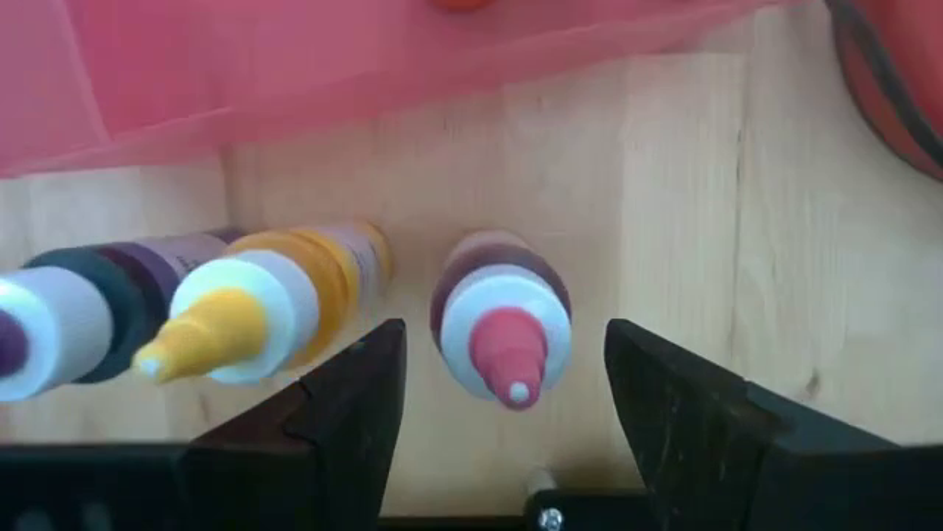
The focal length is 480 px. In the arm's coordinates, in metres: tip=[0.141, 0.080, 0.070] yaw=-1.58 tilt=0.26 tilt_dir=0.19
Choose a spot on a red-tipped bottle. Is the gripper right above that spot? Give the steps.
Red-tipped bottle: pixel (498, 332)
Where the gripper would land: (516, 346)
Gap right in the picture ≈ -0.004 m
Gap up in the picture ≈ 0.008 m
Picture right, in the arm's axes = (cos(yaw), sin(yaw)) = (cos(-1.58), sin(-1.58)) = (-0.009, -1.000)
Picture up, in the arm's axes = (-sin(yaw), cos(yaw)) = (1.000, -0.009)
Move = gap right · picture right + gap up · picture up = -0.004 · (-0.009, -1.000) + 0.008 · (1.000, -0.009) = (0.008, 0.004) m
New position = tip + move = (0.141, 0.080) + (0.008, 0.004) = (0.149, 0.084) m
Distance to move = √(0.008² + 0.004²) = 0.009 m
Lined up (within 0.02 m)? 0.009 < 0.02, so yes
